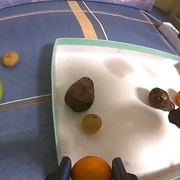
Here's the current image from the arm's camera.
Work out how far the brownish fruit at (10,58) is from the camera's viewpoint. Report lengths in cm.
~19.9 centimetres

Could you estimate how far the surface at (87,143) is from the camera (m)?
~0.177 metres

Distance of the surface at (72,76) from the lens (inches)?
~8.8 inches

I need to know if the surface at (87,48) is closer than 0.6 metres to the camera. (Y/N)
Y

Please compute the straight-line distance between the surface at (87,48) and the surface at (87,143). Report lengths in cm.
~15.7 centimetres

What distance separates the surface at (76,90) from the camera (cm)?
~17.7 centimetres

